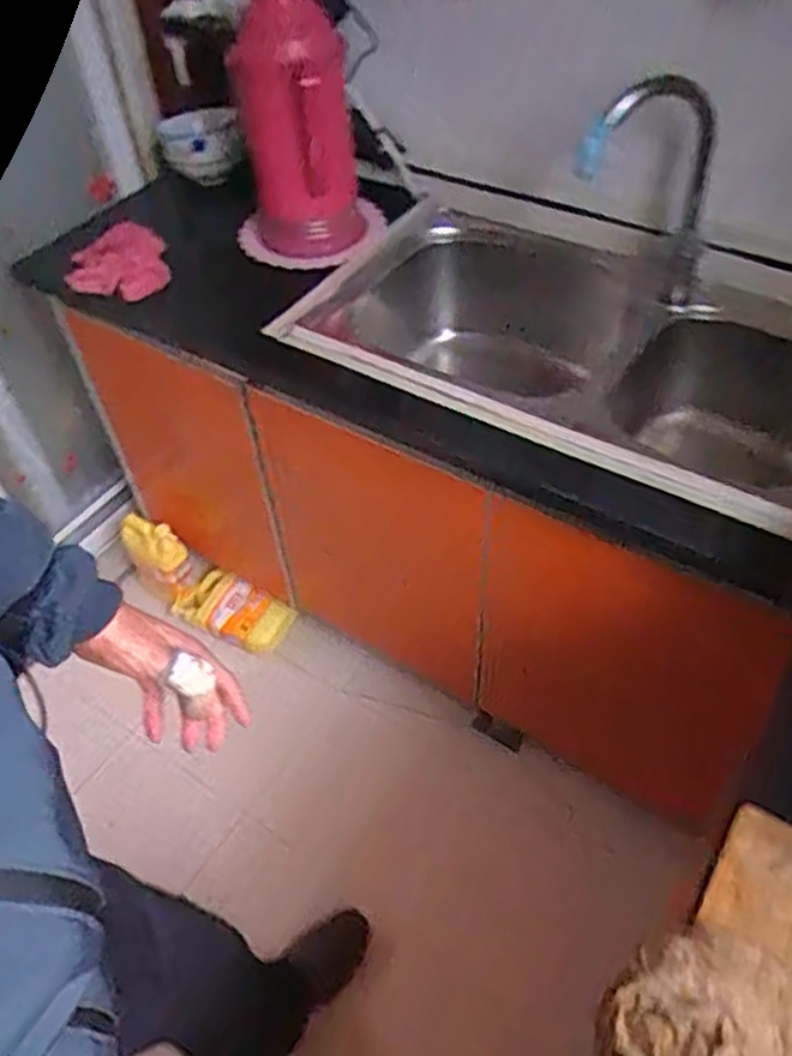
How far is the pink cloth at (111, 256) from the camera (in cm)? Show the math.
Opposite edges: (64, 278), (171, 278)
Real span: about 17.0 cm
Span in pixels = 171 - 64 = 107 px
Focal length: about 800 px
Distance = focal length * real span / span in pixels = 800 * 17.0 / 107 = 127.1 cm
